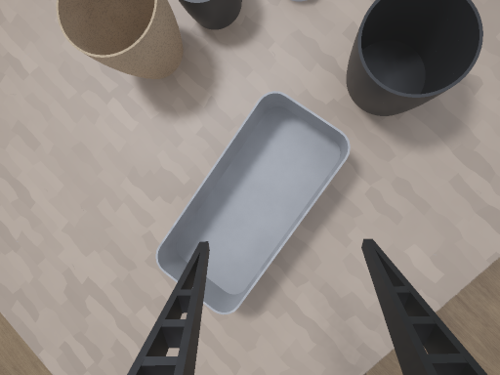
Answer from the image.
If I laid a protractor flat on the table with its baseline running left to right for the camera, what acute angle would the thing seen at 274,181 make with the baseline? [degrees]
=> 55°
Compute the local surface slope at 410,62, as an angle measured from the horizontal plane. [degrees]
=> 0°
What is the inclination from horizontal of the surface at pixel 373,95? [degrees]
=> 89°
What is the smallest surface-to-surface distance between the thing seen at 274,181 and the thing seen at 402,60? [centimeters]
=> 3.9 cm
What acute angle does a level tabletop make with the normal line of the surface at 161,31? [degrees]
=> 3°
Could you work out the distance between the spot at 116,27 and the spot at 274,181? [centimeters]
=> 24.9 cm
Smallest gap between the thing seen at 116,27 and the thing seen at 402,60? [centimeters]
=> 17.1 cm
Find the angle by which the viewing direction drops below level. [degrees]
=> 82°
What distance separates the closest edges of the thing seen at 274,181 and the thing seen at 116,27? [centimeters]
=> 10.4 cm
